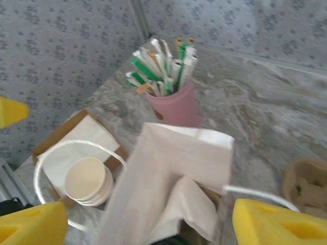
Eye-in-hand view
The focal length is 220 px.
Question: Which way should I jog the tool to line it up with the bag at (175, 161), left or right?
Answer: To line up with the bag at (175, 161), the gripper must shift right.

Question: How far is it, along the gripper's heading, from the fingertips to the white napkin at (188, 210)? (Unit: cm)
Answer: The along-axis distance from the fingertips to the white napkin at (188, 210) works out to 17.2 cm.

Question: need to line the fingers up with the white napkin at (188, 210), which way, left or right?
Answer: From the hand's current position, the white napkin at (188, 210) is to the right.

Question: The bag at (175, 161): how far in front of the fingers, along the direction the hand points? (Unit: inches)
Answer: The forward distance from the fingertips along the gripper's pointing direction to the bag at (175, 161) is 9.1 in.

